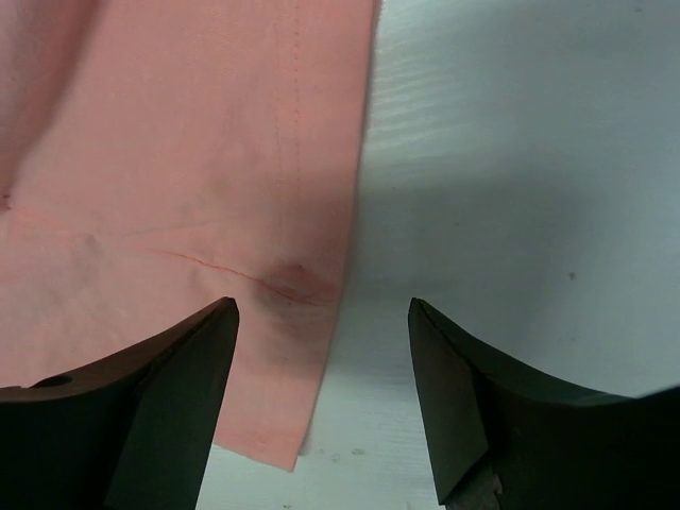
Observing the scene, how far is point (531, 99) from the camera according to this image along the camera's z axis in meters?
0.110

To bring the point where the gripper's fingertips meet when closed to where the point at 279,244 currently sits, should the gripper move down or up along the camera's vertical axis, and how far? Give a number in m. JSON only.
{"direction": "up", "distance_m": 0.023}

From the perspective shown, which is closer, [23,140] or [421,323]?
[421,323]

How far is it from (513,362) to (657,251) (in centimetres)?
7.1

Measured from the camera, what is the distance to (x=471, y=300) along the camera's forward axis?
0.485ft

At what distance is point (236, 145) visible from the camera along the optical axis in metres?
0.136

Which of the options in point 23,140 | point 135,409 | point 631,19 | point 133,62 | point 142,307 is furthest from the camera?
point 142,307

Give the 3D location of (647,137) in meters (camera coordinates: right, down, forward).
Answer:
(0.081, -0.033, 0.108)

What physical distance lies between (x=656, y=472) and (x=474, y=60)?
0.328ft

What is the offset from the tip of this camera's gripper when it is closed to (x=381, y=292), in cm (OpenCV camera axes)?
(2.2, -0.5, 0.6)

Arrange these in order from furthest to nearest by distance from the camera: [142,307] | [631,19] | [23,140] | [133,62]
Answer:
1. [142,307]
2. [23,140]
3. [133,62]
4. [631,19]

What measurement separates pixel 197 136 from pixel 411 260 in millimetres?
84

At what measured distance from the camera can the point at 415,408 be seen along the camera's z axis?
0.186 metres

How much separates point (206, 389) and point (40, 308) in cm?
15.1

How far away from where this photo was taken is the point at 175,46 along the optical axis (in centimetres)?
12.4

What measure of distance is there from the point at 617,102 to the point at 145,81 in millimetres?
137

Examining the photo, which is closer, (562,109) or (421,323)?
(562,109)

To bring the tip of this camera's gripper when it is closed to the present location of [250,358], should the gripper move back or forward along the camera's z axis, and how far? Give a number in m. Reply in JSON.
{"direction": "forward", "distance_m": 0.044}

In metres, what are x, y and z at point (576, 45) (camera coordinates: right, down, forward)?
(0.058, -0.053, 0.101)

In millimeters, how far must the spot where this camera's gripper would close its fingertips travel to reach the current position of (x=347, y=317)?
20

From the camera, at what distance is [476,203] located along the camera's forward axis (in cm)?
12.8

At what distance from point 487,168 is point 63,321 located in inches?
8.45

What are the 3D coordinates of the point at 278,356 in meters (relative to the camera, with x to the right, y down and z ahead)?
(-0.028, 0.043, 0.188)

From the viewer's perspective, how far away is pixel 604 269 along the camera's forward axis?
130mm

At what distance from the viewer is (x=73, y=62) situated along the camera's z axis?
13.2 centimetres

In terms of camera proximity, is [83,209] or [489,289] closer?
[489,289]

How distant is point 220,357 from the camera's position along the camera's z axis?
0.128 m
